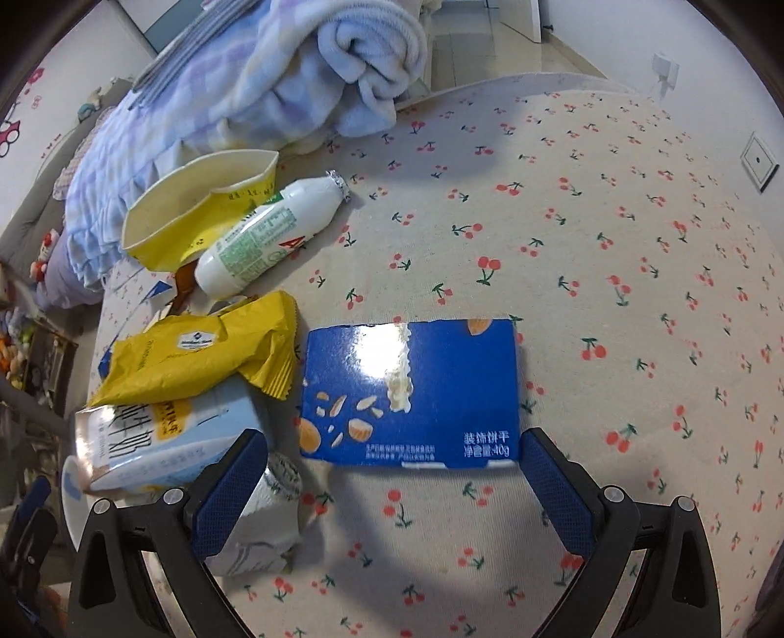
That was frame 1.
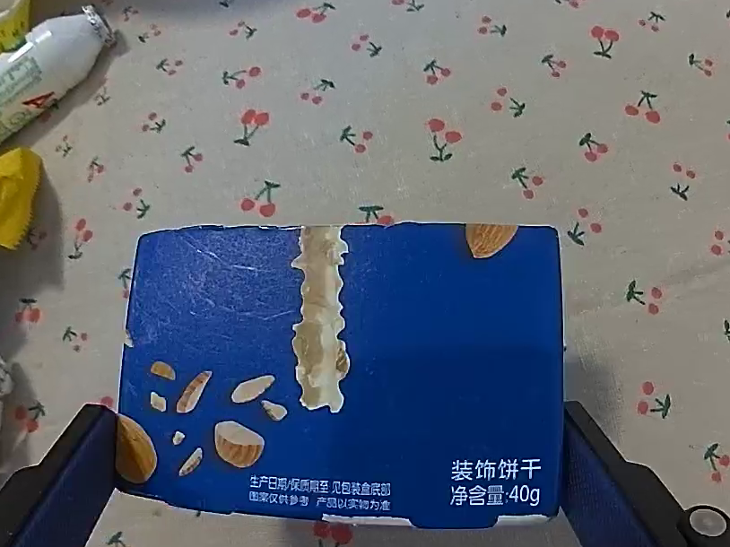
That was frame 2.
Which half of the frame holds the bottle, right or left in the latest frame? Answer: left
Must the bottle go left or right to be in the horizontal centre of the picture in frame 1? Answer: right
